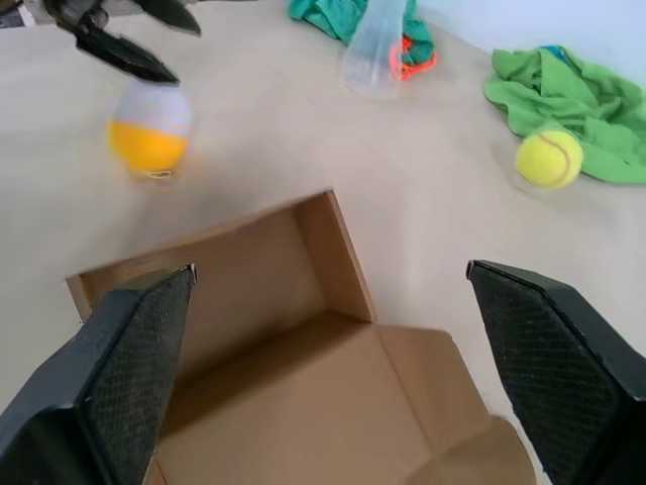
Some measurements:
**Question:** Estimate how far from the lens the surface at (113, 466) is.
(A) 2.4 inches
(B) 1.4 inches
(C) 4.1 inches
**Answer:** (A) 2.4 inches

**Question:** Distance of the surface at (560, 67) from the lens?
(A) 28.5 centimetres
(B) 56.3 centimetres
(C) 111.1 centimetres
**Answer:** (B) 56.3 centimetres

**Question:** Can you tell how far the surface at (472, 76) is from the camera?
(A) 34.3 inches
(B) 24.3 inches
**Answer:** (B) 24.3 inches

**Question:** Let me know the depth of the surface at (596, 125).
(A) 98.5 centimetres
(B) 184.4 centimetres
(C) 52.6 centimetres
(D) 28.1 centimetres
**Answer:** (C) 52.6 centimetres

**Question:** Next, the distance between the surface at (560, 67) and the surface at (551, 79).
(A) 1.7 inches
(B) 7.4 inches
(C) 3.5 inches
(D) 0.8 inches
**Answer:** (D) 0.8 inches

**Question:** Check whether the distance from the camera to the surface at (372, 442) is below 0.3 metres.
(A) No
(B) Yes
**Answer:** (B) Yes

